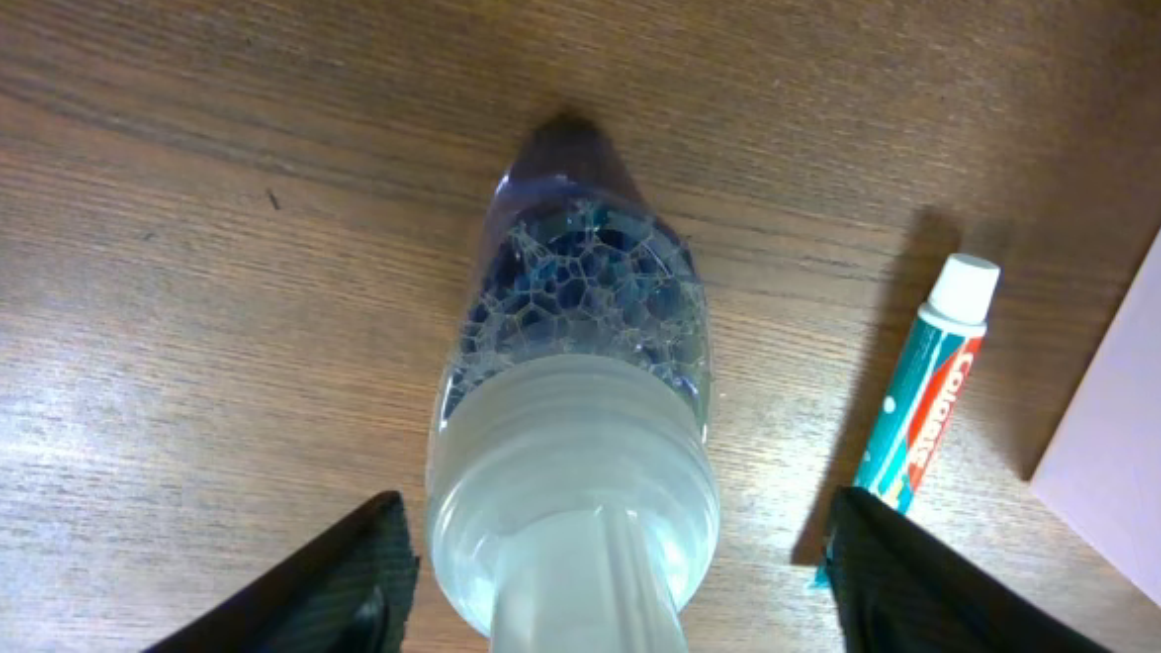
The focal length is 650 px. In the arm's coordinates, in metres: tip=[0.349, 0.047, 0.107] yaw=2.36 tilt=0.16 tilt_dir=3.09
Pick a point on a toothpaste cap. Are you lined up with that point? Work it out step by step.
Toothpaste cap: pixel (962, 297)
Where the gripper would land: (579, 277)
Error right in the image: about 0.124 m
Error up in the image: about -0.005 m
Image right, in the arm's axes = (cos(yaw), sin(yaw)) = (cos(2.36), sin(2.36)) = (-0.710, 0.704)
Image up, in the arm's axes = (-sin(yaw), cos(yaw)) = (-0.704, -0.710)
Move = error right * image right + error up * image up = 0.124 * (-0.710, 0.704) + (-0.005) * (-0.704, -0.710) = (-0.085, 0.091) m
Goal = tip + move = (0.349, 0.047) + (-0.085, 0.091) = (0.264, 0.138) m
Length of the move = sqrt((-0.085)^2 + 0.091^2) = 0.125 m
Lined up (within 0.02 m)? 0.125 >= 0.02, so no
